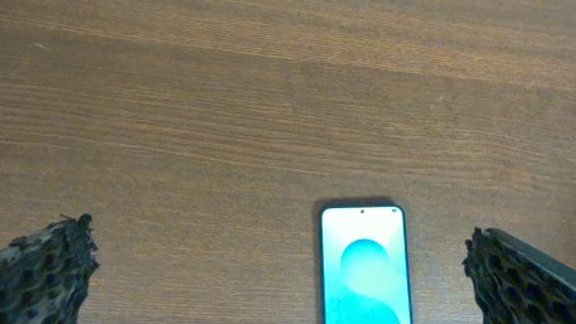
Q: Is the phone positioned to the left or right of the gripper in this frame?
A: right
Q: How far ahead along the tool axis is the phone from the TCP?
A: 0.191 m
